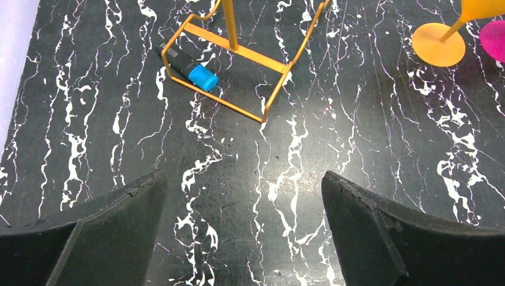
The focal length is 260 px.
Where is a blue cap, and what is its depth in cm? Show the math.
Pixel: (204, 78)
Edges: (192, 70), (213, 86)
Apparent size = √((213 − 192)² + (86 − 70)²) = 26 px
Actual size ≈ 3.6 cm
Depth = focal length × actual size / apparent size = 260 × 3.6 / 26 = 36.0 cm
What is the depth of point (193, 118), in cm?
34.5
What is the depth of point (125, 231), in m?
0.099
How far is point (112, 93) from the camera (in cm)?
35.8
